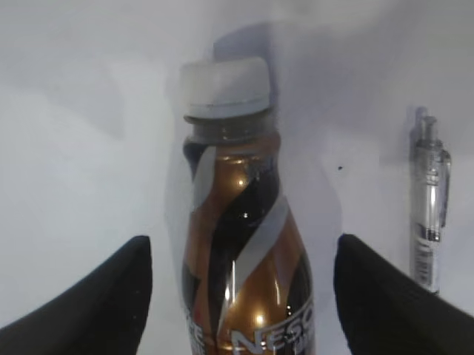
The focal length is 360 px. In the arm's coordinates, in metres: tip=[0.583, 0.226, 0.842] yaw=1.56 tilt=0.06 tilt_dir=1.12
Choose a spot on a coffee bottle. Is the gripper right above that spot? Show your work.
Coffee bottle: at (240, 244)
Where the gripper would land: (242, 243)
Gap right in the picture ≈ 0.000 m
Gap up in the picture ≈ 0.000 m
Picture right, in the arm's axes = (cos(yaw), sin(yaw)) = (cos(1.56), sin(1.56)) = (0.011, 1.000)
Picture up, in the arm's axes = (-sin(yaw), cos(yaw)) = (-1.000, 0.011)
Move = gap right × picture right + gap up × picture up = 0.000 × (0.011, 1.000) + 0.000 × (-1.000, 0.011) = (0.000, 0.000) m
Target = tip + move = (0.583, 0.226) + (0.000, 0.000) = (0.583, 0.226) m
Length of the move = √(0.000² + 0.000²) = 0.000 m
Lined up (within 0.02 m)? 0.000 < 0.02, so yes
